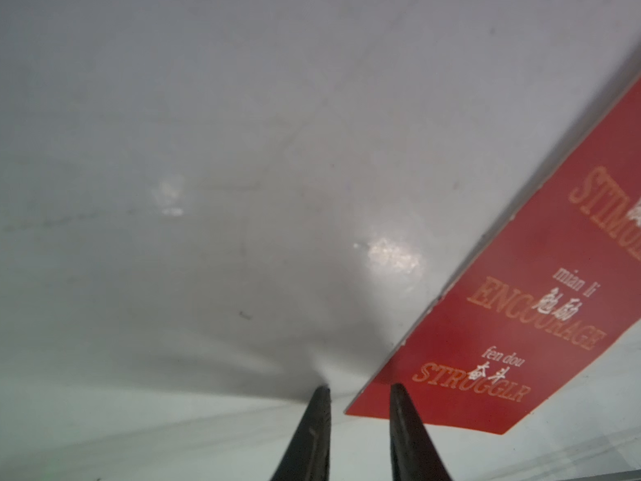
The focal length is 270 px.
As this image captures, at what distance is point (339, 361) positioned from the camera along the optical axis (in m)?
0.087

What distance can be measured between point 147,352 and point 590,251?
0.128 metres

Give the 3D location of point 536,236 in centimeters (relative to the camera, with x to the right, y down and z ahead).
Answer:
(6.0, -0.1, 6.9)

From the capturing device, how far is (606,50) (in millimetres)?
47

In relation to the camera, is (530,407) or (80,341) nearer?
(80,341)

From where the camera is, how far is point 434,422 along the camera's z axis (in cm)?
11.9

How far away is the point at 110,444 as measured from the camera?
0.302 feet

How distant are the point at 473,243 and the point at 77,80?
82 millimetres

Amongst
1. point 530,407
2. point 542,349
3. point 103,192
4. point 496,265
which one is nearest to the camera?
point 103,192

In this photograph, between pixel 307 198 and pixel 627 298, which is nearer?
pixel 307 198

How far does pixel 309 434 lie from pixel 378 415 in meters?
0.047

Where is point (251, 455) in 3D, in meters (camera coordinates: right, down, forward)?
(-0.026, 0.077, 0.110)

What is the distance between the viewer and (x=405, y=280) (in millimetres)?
72

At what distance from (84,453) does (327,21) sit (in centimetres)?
12.7

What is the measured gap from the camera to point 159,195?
53 millimetres

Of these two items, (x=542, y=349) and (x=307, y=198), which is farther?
(x=542, y=349)

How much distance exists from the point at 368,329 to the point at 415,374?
0.106 feet

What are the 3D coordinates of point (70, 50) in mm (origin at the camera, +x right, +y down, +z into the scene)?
(-34, -24, 42)

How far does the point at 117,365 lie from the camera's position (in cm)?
7.5

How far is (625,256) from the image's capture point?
79 mm

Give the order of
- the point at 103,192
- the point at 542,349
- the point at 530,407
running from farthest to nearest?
the point at 530,407, the point at 542,349, the point at 103,192

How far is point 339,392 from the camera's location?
0.315 ft

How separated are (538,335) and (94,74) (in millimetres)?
138
